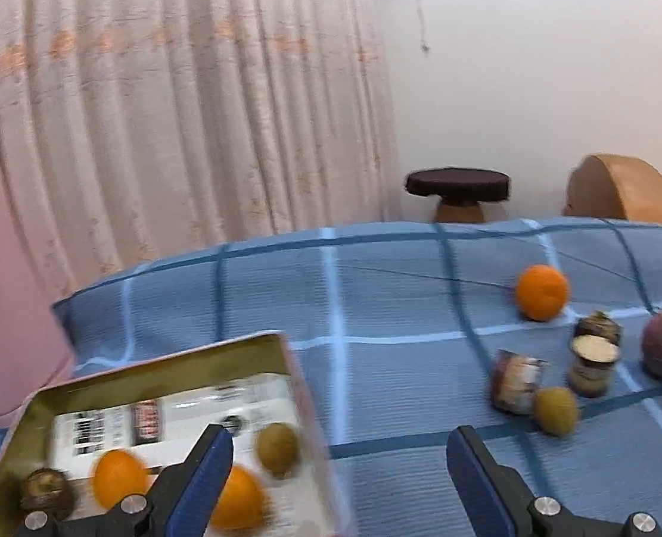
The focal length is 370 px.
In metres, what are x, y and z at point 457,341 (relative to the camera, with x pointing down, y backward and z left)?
(0.054, -0.268, -0.098)

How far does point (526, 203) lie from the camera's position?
226.1 centimetres

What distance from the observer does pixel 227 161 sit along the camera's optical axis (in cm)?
130.2

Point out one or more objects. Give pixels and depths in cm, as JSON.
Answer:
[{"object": "pink tin tray", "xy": [191, 368], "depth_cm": 22.3}, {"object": "stool", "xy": [456, 190], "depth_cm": 190.7}, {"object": "yellow fruit", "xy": [556, 410], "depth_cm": 16.3}, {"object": "dark brown fruit", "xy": [46, 492], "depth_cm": 13.4}, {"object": "yellow-green fruit", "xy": [277, 449], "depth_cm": 16.8}]

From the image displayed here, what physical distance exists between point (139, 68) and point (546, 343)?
1.274 m

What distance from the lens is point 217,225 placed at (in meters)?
1.308

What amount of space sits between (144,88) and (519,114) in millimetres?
2145

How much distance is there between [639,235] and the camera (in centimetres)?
30.7

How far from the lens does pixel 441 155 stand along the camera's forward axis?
7.918 feet

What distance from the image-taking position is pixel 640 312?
0.862 feet

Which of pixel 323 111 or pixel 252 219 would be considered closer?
pixel 252 219

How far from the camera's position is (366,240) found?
335 mm

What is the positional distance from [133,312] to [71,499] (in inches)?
8.22

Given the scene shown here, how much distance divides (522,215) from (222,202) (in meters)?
1.983

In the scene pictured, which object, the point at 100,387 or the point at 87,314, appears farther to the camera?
the point at 87,314

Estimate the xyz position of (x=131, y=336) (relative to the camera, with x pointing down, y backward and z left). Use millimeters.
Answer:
(60, -325, 201)

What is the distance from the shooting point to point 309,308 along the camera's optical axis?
0.316 metres
